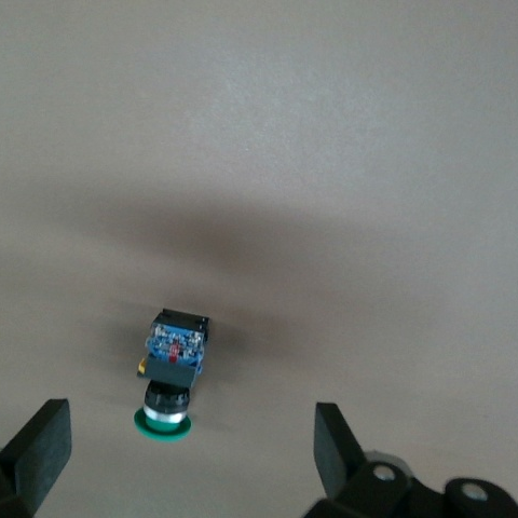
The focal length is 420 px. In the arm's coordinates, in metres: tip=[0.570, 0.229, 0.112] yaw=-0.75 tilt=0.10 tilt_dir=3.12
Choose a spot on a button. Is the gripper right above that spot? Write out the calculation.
Button: pixel (171, 371)
Spot straight below the gripper: (219, 318)
Error right in the picture ≈ -0.028 m
Error up in the picture ≈ -0.026 m
Picture right, in the arm's axes = (cos(yaw), sin(yaw)) = (cos(-0.75), sin(-0.75)) = (0.732, -0.682)
Picture up, in the arm's axes = (-sin(yaw), cos(yaw)) = (0.682, 0.732)
Move = error right · picture right + error up · picture up = -0.028 · (0.732, -0.682) + (-0.026) · (0.682, 0.732) = (-0.038, 0.000) m
Target = tip + move = (0.570, 0.229) + (-0.038, 0.000) = (0.532, 0.229) m
Distance to move = √((-0.038)² + 0.000²) = 0.038 m
Lined up (within 0.02 m)? 0.038 ≥ 0.02, so no
